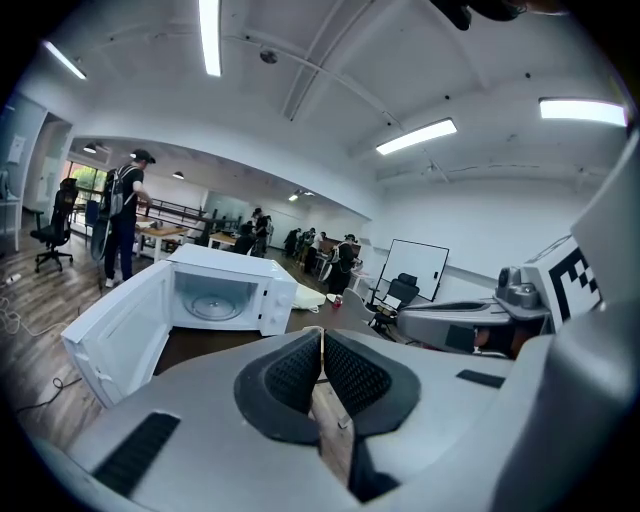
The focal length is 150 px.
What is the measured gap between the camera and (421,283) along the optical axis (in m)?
2.330

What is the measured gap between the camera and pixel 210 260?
1.520 ft

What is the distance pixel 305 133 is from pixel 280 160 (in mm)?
819

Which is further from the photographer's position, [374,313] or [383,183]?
[383,183]

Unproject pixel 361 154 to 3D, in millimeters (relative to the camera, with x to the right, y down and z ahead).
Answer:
(842, -2083, 2734)

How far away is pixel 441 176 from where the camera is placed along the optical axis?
2.250 metres

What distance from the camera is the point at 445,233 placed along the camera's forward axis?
2223 mm

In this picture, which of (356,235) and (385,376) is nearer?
(385,376)

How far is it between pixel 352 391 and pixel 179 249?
2.140 feet

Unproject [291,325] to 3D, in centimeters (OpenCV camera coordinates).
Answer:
(-14.2, 34.2, 68.6)

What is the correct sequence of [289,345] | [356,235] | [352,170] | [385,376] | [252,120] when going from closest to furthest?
[385,376] < [289,345] < [252,120] < [352,170] < [356,235]

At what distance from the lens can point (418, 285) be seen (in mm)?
2373

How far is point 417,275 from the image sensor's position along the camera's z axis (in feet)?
8.006

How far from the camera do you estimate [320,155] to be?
2.826 metres

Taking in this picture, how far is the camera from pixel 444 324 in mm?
95

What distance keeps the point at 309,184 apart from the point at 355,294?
7.700 feet

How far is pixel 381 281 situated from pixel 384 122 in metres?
3.041

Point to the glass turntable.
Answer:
(214, 303)
